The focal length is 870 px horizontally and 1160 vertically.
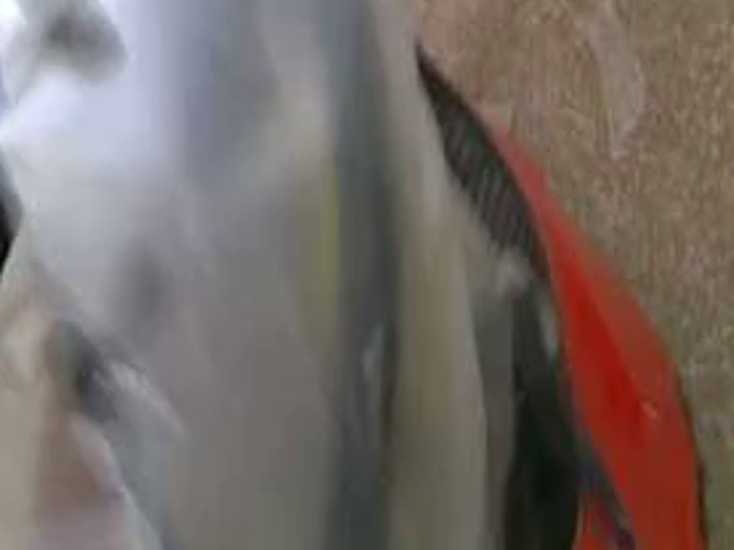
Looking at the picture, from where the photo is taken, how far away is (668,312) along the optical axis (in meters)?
0.352

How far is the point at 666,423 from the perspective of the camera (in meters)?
0.309

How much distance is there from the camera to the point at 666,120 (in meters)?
0.364

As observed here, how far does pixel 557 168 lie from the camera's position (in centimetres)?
38.6

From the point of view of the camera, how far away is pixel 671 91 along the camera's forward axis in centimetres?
36.4

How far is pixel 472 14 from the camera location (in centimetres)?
42.0

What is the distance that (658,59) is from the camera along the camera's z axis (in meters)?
0.369
